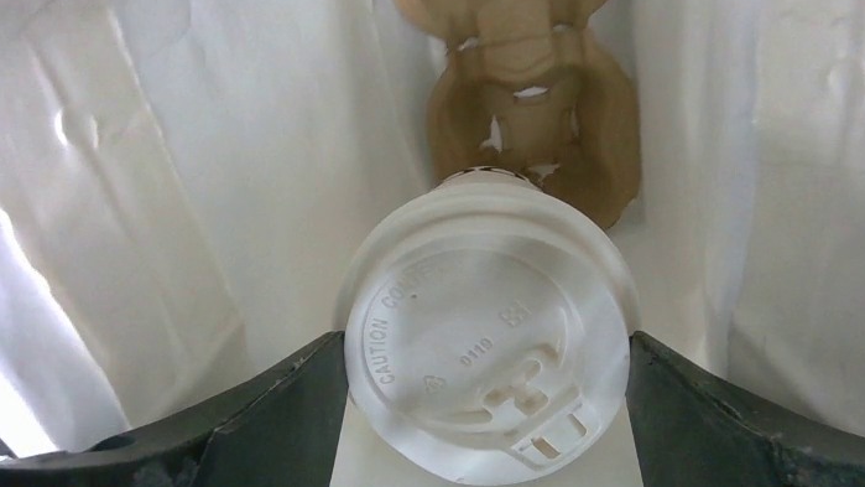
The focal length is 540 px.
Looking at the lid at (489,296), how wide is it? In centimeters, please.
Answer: 8cm
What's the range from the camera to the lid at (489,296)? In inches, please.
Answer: 5in
